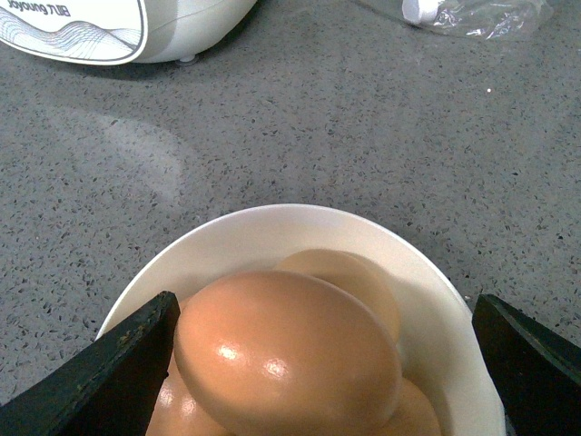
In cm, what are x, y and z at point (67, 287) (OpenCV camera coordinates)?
(-10.8, 3.1, 17.4)

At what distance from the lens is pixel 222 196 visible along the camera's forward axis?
0.203m

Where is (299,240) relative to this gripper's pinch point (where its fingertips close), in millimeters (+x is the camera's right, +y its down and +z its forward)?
(-5, -16, 36)

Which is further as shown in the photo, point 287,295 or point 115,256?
point 115,256

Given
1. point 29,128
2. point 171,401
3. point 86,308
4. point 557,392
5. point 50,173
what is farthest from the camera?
point 29,128

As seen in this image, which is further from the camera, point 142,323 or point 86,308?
point 86,308

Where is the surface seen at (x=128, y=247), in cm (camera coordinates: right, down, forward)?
(-8.4, 1.3, 18.6)

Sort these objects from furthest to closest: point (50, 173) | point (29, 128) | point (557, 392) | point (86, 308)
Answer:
point (29, 128)
point (50, 173)
point (86, 308)
point (557, 392)

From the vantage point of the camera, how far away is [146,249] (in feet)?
0.605

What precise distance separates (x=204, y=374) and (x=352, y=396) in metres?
0.033

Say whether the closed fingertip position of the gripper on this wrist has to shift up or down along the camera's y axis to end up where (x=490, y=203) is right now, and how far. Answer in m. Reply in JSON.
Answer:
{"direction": "up", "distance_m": 0.032}

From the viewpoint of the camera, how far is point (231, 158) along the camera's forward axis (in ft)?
0.722

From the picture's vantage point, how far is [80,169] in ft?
0.724

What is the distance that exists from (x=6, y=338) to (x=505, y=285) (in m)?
0.227

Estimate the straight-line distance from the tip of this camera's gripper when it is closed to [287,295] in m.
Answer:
0.015

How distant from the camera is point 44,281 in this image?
0.176 m

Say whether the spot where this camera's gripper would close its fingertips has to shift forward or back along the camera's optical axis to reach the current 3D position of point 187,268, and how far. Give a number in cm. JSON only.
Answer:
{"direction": "forward", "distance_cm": 3.0}

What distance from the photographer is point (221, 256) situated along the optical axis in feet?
0.448

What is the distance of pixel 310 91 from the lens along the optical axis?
256mm

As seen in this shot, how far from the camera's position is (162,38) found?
231 mm

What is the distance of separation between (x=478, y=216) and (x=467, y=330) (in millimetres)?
101

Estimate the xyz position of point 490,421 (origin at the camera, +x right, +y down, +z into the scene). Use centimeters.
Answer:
(5.2, 5.2, 9.4)

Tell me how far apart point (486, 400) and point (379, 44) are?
0.273m

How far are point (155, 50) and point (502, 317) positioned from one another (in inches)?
9.78

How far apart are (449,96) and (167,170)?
19.4 cm

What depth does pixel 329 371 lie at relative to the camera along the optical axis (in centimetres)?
7.9

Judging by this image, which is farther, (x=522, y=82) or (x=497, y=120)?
(x=522, y=82)
